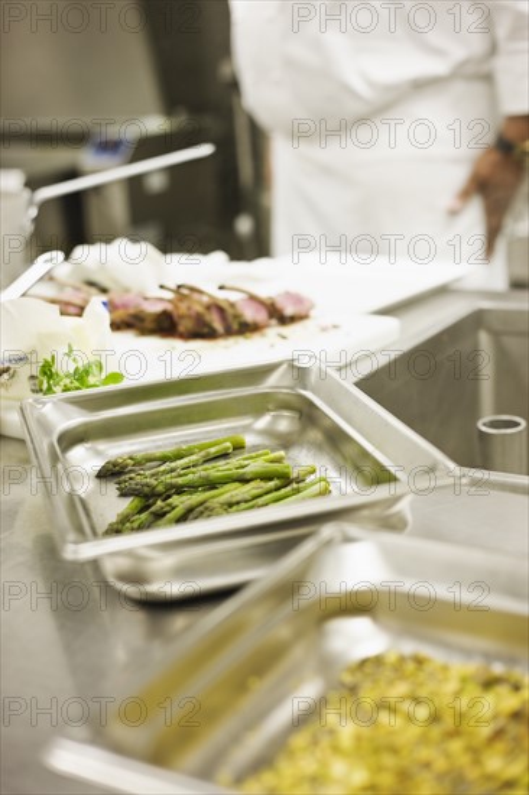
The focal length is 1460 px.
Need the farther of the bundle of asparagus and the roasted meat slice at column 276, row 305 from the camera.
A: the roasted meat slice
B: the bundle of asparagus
A

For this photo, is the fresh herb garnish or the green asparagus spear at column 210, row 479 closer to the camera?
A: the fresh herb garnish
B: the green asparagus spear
B

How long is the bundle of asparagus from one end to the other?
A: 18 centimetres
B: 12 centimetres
A

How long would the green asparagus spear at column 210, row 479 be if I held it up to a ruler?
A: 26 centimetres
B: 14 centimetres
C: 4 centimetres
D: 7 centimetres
B

